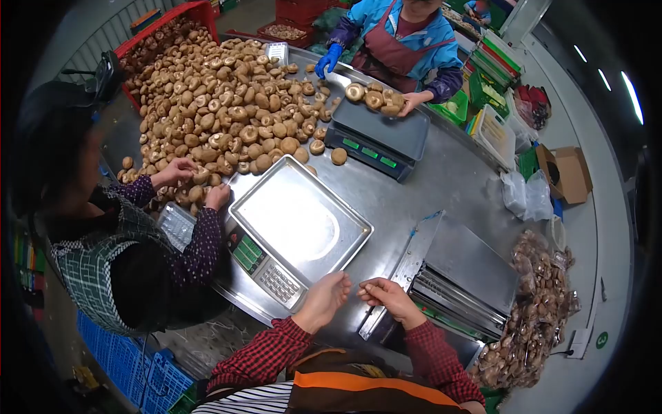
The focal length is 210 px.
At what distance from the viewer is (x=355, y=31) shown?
2.474 feet

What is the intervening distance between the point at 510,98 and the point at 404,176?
7.560ft

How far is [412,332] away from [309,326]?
0.215m

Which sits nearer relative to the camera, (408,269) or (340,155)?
(408,269)

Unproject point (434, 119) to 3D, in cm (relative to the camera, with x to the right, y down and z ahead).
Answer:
(51.5, -39.7, 89.6)

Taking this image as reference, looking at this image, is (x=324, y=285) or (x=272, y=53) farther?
(x=272, y=53)

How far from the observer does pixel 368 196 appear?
737mm

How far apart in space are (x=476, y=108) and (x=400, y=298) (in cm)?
220.2

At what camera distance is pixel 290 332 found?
32.8 centimetres

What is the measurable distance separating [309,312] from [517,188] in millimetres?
1107

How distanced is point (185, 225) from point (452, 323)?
89.7cm

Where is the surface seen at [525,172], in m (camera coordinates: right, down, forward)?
(1.574, -0.223, 1.139)

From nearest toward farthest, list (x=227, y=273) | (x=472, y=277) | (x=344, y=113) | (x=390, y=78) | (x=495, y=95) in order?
(x=472, y=277) < (x=227, y=273) < (x=344, y=113) < (x=390, y=78) < (x=495, y=95)

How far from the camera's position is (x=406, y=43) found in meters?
0.645

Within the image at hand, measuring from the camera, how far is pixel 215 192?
57.1 centimetres

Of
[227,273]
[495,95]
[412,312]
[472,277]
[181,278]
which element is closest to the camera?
[181,278]

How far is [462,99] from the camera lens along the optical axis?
187.4 centimetres

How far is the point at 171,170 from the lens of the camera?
493mm

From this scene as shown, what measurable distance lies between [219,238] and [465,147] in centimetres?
110.0

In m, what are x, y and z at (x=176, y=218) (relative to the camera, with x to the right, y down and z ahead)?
(-0.498, 0.060, 0.551)

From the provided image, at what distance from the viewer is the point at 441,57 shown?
0.618 metres

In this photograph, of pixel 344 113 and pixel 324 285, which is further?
pixel 344 113

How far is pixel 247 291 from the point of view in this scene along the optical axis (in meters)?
0.598
